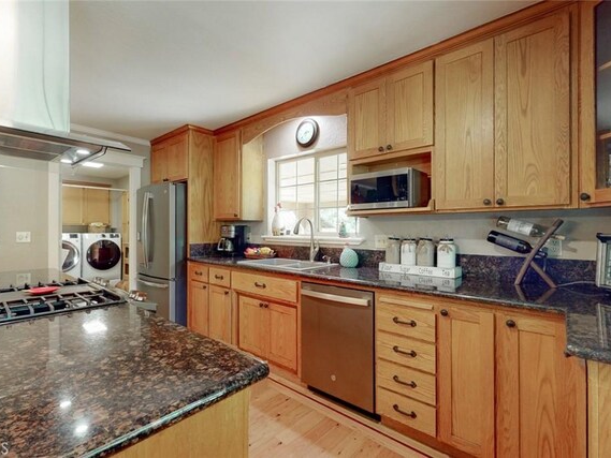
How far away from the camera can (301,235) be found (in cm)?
311

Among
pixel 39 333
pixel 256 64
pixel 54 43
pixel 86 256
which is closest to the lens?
pixel 39 333

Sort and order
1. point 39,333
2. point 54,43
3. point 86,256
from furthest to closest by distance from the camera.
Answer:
1. point 86,256
2. point 54,43
3. point 39,333

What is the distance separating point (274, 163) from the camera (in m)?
3.34

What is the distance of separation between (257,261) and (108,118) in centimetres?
206

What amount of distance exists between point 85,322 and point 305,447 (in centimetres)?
133

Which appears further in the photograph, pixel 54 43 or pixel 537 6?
pixel 537 6

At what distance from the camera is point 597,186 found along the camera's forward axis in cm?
146

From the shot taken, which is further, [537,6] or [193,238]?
[193,238]

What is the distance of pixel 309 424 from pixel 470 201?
163 centimetres

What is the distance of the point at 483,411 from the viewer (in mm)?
1492

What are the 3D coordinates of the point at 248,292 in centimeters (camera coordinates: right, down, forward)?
(-48, 53, 261)

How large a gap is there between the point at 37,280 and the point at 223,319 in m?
1.42

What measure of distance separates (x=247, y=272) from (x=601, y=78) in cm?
238

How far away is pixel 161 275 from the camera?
10.9 feet

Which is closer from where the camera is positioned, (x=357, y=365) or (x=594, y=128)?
(x=594, y=128)

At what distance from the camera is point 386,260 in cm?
228

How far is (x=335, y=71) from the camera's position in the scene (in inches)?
88.5

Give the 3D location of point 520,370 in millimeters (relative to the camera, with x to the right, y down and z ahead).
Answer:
(931, 616, 1403)

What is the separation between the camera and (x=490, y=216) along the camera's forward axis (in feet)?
6.59

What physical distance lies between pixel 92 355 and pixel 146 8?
1.69 meters

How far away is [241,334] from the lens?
106 inches

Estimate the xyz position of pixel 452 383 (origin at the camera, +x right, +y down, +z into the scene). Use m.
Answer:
(0.72, 0.76, 1.58)
